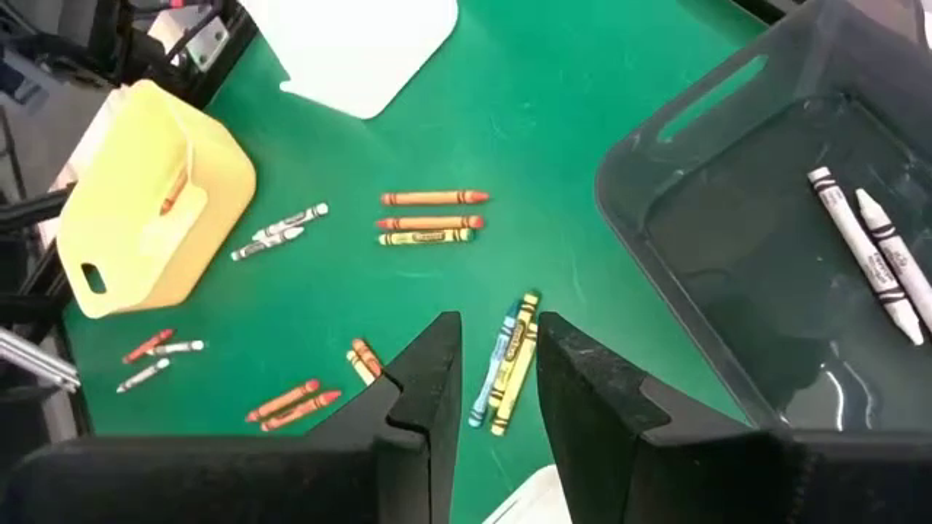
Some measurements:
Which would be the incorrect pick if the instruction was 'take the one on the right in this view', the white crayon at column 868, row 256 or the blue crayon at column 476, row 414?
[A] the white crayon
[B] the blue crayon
B
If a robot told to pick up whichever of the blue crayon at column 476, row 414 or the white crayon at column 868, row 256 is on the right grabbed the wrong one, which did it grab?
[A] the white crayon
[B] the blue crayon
B
